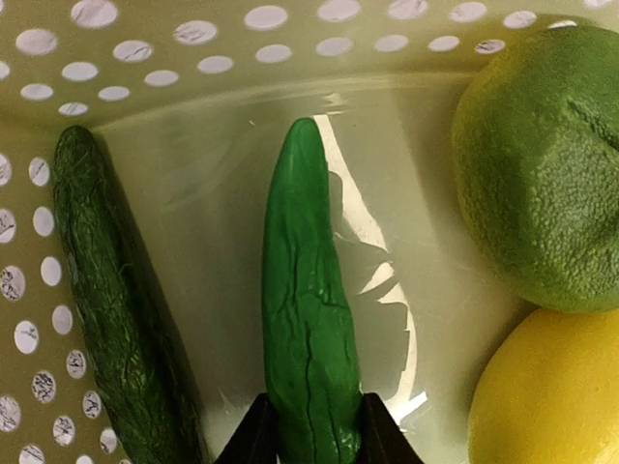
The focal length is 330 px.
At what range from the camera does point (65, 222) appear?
74mm

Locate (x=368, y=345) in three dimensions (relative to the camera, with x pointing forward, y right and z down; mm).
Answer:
(99, 17, 34)

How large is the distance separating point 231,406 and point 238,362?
19 mm

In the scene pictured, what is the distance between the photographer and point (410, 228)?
0.095 meters

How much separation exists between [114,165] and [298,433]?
0.318 feet

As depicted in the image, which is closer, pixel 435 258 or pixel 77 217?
pixel 77 217

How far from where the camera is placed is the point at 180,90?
79 millimetres

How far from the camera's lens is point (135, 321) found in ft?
0.254

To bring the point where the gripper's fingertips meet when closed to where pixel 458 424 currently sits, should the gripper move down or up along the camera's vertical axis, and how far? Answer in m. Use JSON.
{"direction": "down", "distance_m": 0.019}

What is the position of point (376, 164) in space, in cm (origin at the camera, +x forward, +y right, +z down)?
(9.3, 1.8, -2.2)

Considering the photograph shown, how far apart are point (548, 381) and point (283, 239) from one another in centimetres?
8.0

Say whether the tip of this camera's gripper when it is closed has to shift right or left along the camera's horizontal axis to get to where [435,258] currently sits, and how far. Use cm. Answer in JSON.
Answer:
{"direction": "right", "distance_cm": 3.6}

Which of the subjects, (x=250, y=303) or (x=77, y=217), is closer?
(x=77, y=217)

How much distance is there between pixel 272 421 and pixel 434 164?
0.086 metres

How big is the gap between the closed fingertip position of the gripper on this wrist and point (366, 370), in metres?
0.020

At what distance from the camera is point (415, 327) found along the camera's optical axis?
0.098 m

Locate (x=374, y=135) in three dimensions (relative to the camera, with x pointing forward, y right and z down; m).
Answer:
(0.092, 0.017, -0.030)

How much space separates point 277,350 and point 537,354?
0.074 m

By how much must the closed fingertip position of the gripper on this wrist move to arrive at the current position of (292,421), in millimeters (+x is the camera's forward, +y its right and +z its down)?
(-18, -7, -6)

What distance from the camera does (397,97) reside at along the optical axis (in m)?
0.091

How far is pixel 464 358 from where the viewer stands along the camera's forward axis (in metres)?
0.100

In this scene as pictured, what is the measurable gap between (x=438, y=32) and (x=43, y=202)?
0.385 feet

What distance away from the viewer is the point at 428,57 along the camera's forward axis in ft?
0.255

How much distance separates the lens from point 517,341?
0.087m
